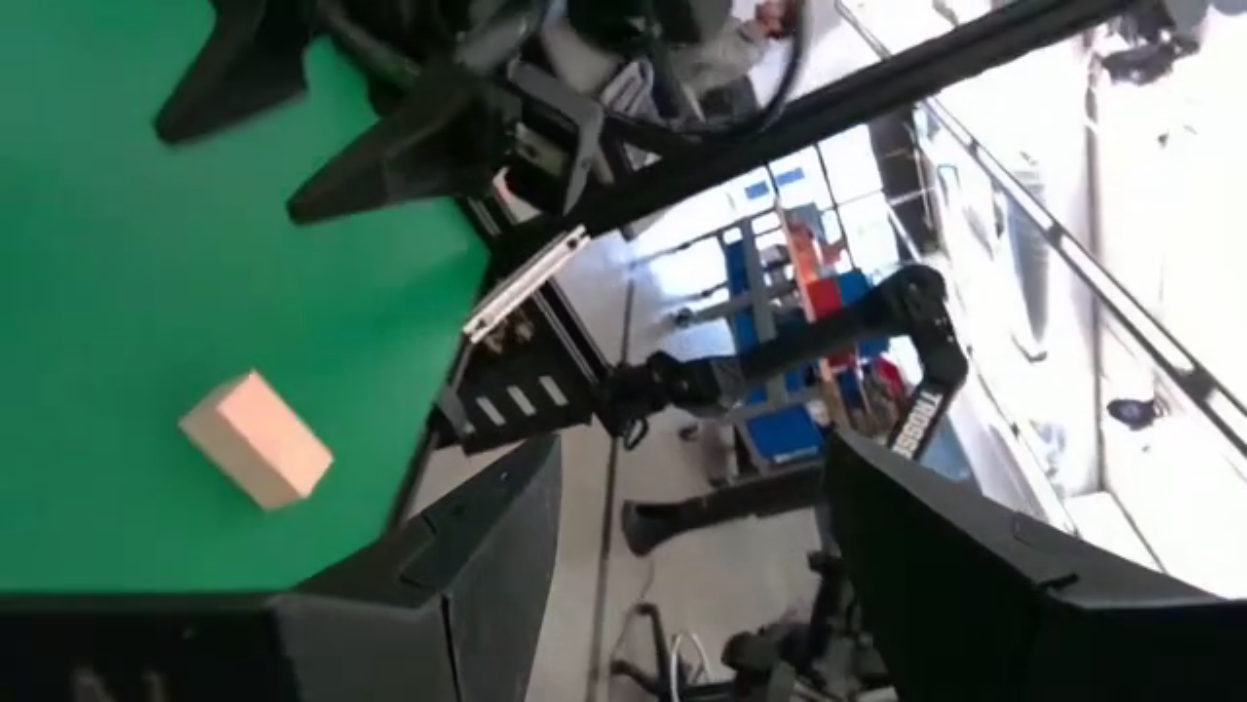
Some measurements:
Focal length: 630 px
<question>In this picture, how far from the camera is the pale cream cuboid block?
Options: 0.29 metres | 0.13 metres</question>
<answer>0.29 metres</answer>
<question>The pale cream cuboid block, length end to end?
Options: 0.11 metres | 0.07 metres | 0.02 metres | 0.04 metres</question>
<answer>0.07 metres</answer>
